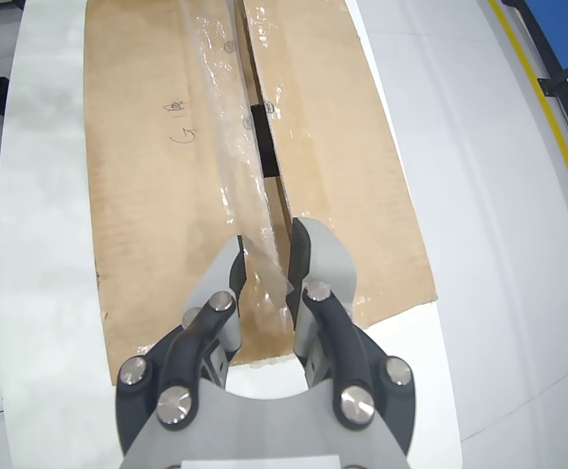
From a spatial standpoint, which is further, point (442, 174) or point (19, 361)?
point (442, 174)

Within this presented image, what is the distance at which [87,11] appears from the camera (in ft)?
0.574

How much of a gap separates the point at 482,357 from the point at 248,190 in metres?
1.438

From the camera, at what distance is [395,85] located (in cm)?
127.1

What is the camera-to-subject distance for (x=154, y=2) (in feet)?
0.578

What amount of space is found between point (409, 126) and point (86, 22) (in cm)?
138.2

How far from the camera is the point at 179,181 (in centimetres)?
16.2

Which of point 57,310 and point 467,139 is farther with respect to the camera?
point 467,139

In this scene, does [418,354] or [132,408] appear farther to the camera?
[418,354]

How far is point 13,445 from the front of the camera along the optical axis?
0.243m

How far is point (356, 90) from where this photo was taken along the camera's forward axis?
20.7 centimetres

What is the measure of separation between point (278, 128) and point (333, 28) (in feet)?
0.447

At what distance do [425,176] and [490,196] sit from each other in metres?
0.403

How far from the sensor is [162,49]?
172 millimetres

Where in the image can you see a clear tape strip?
[229, 125]

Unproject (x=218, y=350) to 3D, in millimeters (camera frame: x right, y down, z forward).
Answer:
(-22, 39, 80)

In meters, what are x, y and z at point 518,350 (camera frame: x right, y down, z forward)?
(1.117, 0.560, 1.148)

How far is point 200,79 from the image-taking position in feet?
0.560
